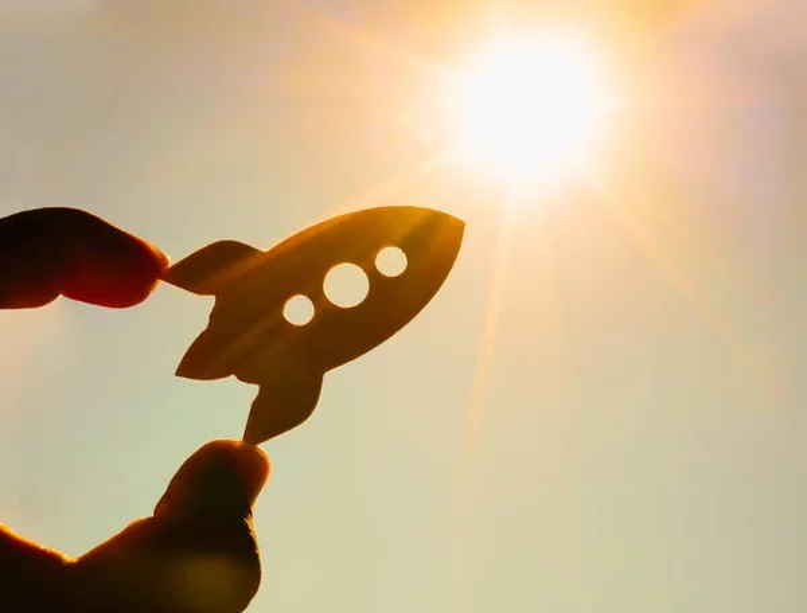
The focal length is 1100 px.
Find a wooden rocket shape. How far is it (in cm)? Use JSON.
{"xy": [332, 325], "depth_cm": 17.4}
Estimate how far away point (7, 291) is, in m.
0.147
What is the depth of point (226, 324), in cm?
17.4
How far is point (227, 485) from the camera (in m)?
0.145
